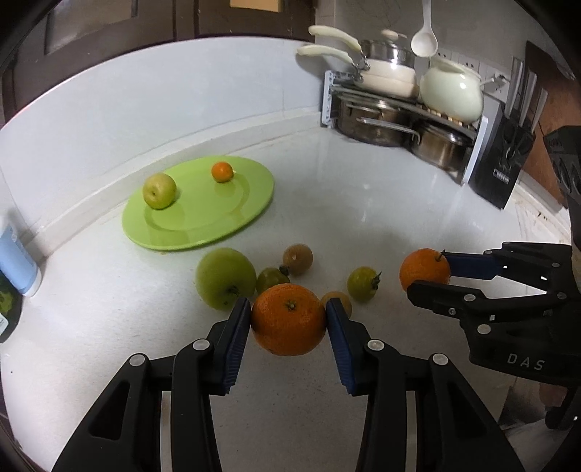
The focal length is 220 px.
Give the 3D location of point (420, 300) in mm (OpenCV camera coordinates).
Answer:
(87, 35, 125)

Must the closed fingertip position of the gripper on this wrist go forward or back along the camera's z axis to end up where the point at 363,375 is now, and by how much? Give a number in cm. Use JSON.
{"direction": "back", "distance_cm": 6.2}

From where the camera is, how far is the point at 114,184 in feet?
0.914

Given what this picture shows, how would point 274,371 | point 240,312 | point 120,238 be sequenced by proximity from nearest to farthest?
point 240,312 → point 274,371 → point 120,238

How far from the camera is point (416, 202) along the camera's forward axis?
309mm

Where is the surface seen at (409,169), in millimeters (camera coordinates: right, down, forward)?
(254, -162, 398)

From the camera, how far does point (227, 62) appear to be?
301 millimetres

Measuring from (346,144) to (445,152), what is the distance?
0.244 metres

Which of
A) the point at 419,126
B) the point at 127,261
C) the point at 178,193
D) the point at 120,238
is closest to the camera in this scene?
the point at 127,261

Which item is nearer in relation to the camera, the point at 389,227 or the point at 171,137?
the point at 389,227

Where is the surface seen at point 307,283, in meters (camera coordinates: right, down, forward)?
(0.018, 0.034, 0.205)

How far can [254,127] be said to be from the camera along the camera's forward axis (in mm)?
424

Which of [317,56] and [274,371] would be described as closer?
[274,371]

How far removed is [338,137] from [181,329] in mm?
531

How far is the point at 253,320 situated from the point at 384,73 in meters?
0.554

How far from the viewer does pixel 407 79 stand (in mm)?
353

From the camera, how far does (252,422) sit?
4.68 inches

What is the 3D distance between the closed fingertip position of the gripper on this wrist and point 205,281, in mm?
66

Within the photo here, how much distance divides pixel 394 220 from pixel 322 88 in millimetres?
459

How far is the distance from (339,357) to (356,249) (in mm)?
163

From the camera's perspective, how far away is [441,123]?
0.375 meters

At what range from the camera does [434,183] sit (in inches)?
14.36

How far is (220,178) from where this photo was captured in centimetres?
31.0

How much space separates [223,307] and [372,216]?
217 mm

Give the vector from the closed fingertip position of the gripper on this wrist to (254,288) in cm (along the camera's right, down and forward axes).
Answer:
(-2.7, -0.1, 4.8)

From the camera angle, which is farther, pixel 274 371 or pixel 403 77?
pixel 403 77

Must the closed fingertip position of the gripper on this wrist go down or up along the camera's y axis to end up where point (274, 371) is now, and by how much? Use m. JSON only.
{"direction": "down", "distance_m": 0.058}
